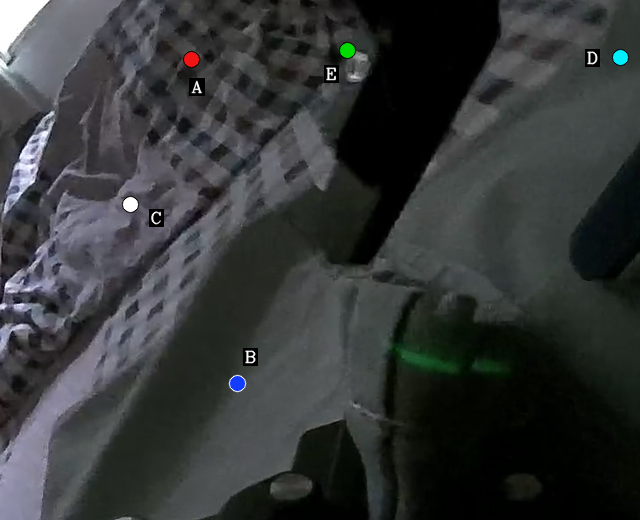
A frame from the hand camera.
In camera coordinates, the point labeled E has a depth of 695 millimetres.
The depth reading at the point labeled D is 230 millimetres.
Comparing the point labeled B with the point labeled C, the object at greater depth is the point labeled C.
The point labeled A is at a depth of 794 millimetres.
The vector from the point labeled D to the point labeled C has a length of 645 millimetres.
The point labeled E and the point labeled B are 569 millimetres apart.
